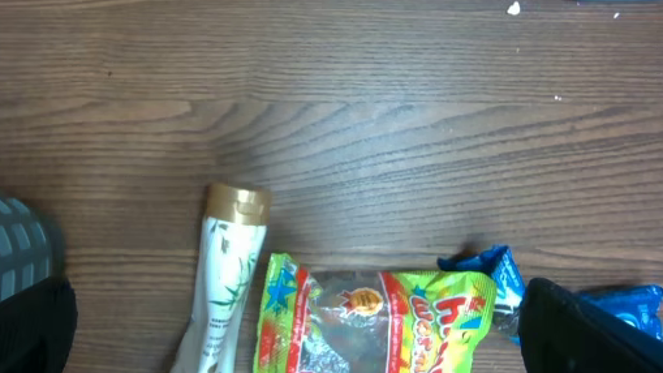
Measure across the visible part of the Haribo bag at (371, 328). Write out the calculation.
Actual size ≈ 16.6 cm
Edge pixels: (259, 318), (480, 339)
Size in the image = √((480 - 259)² + (339 - 318)²) = 222 px
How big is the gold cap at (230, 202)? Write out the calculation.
Actual size ≈ 4.6 cm
Edge pixels: (207, 199), (269, 208)
Size in the image = √((269 - 207)² + (208 - 199)²) = 63 px
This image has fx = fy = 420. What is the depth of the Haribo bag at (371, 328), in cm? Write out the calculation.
Distance from the camera = focal length × actual size / size in the image = 420 × 16.6 / 222 = 31.4 cm
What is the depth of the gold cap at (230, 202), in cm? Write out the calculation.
Distance from the camera = focal length × actual size / size in the image = 420 × 4.6 / 63 = 30.7 cm
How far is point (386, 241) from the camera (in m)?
0.35
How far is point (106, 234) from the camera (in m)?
0.35
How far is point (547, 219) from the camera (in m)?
0.35
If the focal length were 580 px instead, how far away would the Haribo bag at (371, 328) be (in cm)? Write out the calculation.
Distance from the camera = focal length × actual size / size in the image = 580 × 16.6 / 222 = 43.4 cm
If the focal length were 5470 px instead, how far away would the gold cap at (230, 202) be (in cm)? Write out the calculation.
Distance from the camera = focal length × actual size / size in the image = 5470 × 4.6 / 63 = 399.4 cm
